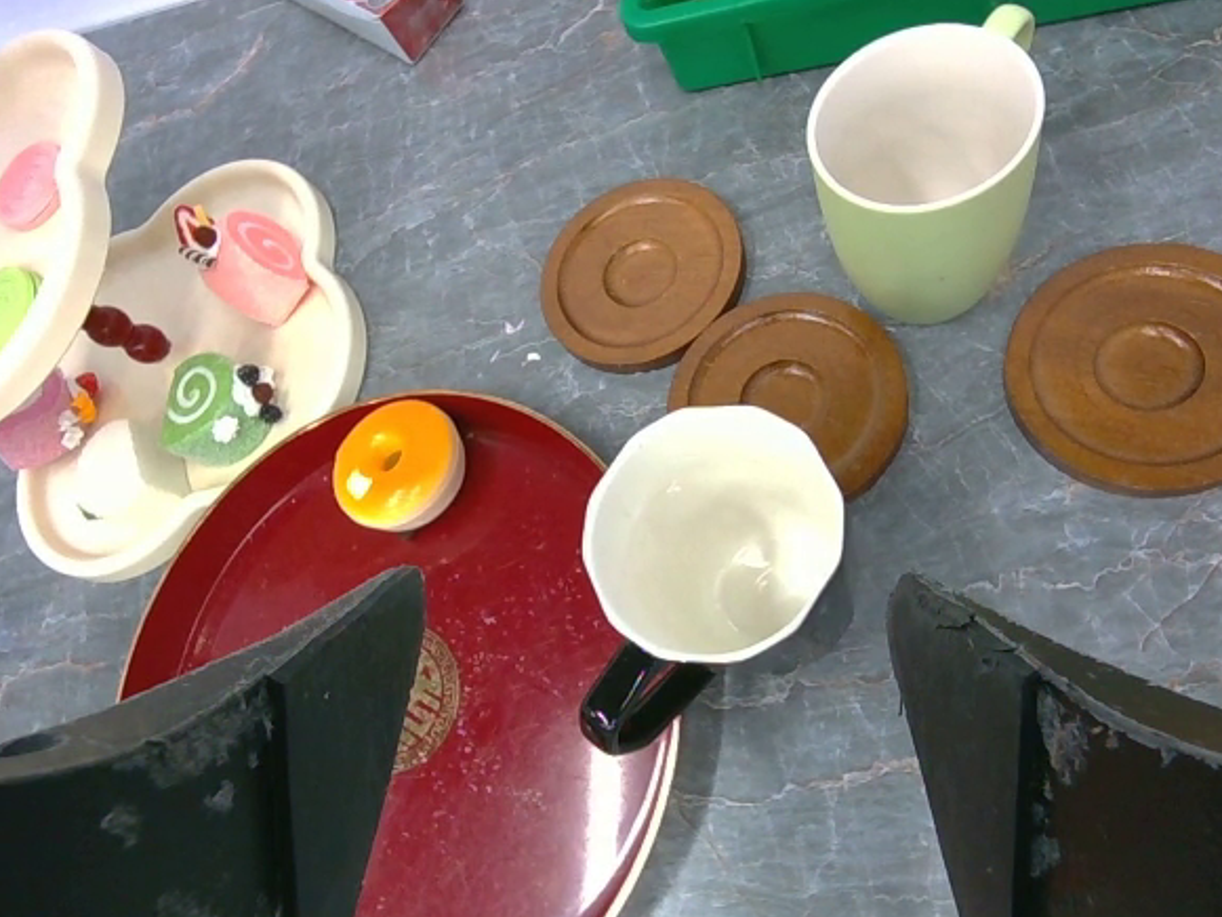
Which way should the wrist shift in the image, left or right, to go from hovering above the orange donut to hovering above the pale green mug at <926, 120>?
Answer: Right.
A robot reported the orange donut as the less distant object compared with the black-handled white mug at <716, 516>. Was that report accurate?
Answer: No.
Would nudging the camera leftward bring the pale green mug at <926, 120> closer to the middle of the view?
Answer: No.
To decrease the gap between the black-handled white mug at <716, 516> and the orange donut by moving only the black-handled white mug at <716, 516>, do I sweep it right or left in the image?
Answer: Left.
